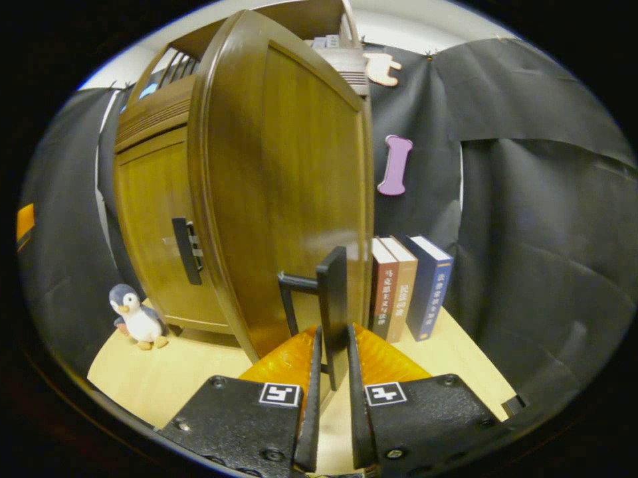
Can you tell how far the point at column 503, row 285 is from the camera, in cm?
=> 64.4 centimetres
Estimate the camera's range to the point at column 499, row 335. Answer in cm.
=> 60.5 centimetres
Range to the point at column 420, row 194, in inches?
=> 40.3 inches
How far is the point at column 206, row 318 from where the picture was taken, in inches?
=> 17.6 inches
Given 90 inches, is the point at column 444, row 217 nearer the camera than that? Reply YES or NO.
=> YES
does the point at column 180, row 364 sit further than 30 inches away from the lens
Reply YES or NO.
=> NO
